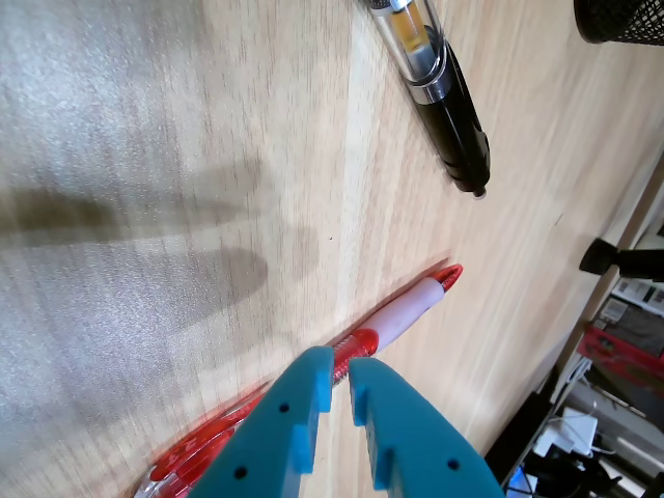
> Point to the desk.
(156, 126)
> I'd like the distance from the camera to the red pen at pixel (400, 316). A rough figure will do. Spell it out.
Two hundred twenty millimetres
